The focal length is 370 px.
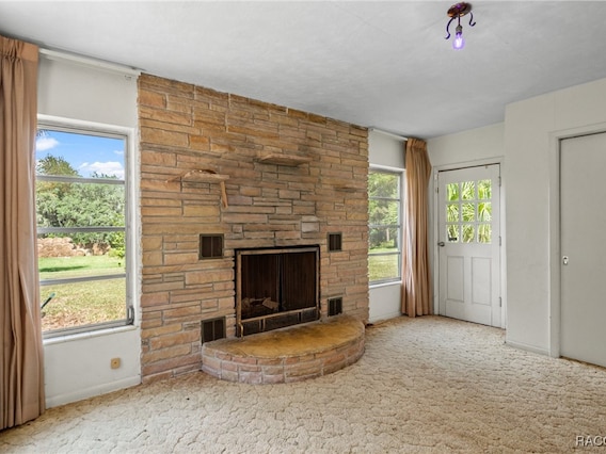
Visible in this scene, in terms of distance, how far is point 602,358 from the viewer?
311 centimetres

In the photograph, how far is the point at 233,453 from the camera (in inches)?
79.9

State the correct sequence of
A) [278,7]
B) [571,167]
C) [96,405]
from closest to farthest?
[278,7], [96,405], [571,167]

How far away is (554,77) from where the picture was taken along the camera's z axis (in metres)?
2.98

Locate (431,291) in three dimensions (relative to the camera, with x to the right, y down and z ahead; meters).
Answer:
(1.80, 0.90, 5.08)

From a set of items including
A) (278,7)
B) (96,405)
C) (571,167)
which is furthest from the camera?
(571,167)

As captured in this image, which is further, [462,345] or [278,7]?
[462,345]

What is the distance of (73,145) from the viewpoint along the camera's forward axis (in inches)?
110

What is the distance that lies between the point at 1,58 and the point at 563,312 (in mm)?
4798

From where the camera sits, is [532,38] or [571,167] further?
[571,167]

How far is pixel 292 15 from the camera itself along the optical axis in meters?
2.13

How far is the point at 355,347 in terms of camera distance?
3344 mm

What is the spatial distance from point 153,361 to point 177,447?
100 centimetres

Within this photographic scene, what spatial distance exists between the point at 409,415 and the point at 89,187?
112 inches

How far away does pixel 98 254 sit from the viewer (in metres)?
2.91

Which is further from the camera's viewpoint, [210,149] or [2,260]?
[210,149]

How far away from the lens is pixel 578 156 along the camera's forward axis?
10.6ft

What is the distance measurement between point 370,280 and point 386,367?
165 centimetres

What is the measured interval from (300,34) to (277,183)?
1.60m

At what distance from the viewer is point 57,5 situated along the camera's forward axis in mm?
2071

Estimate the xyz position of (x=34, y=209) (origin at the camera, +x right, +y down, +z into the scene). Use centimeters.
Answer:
(-177, -12, 248)

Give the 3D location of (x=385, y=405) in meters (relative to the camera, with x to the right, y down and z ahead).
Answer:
(0.57, 1.23, 2.52)

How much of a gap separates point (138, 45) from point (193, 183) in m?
1.10
